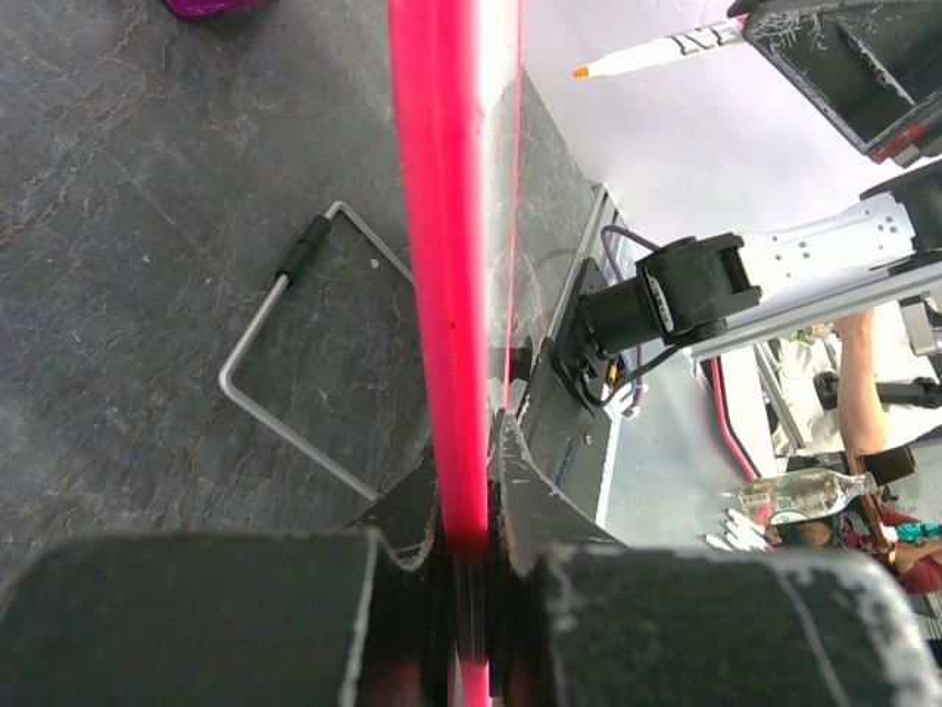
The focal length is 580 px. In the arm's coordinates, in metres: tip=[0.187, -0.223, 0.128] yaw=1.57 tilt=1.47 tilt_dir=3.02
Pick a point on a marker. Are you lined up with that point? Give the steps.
Marker: at (671, 47)
Where the gripper would land if lowered vertically: (221, 519)
Error right in the image: about 0.053 m
Error up in the image: about 0.170 m
Image right, in the arm's axes = (cos(yaw), sin(yaw)) = (cos(1.57), sin(1.57)) = (0.001, 1.000)
Image up, in the arm's axes = (-sin(yaw), cos(yaw)) = (-1.000, 0.001)
Move = error right * image right + error up * image up = 0.053 * (0.001, 1.000) + 0.170 * (-1.000, 0.001) = (-0.170, 0.053) m
New position = tip + move = (0.187, -0.223) + (-0.170, 0.053) = (0.017, -0.170) m
Length of the move = sqrt((-0.170)^2 + 0.053^2) = 0.178 m
Lined up (within 0.02 m)? 0.178 >= 0.02, so no
